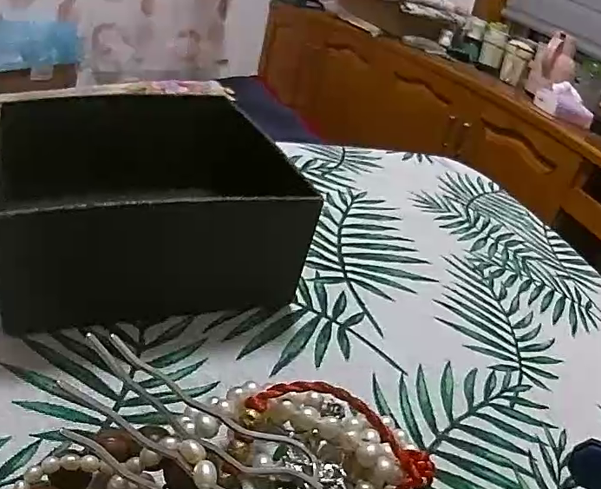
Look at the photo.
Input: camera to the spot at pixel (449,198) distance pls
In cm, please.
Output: approx. 41.5 centimeters
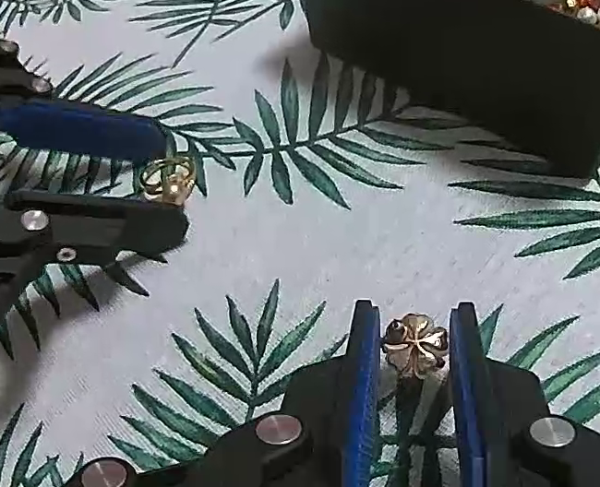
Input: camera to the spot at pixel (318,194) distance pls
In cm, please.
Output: approx. 18.1 centimeters
